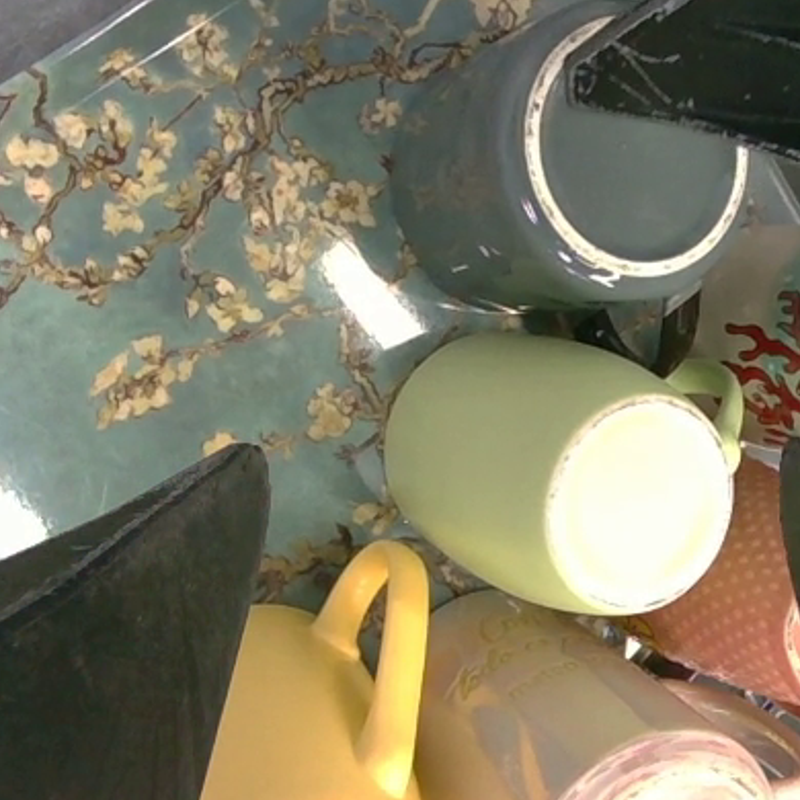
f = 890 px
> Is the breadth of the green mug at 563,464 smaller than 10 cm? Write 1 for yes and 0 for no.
1
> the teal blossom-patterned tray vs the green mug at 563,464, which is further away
The teal blossom-patterned tray.
